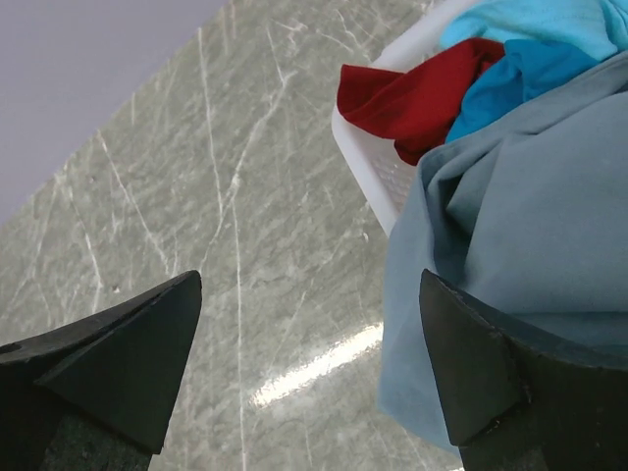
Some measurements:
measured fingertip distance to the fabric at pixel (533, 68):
187 mm.
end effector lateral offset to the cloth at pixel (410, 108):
Right: 66 mm.
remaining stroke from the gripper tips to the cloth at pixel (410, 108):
157 mm.
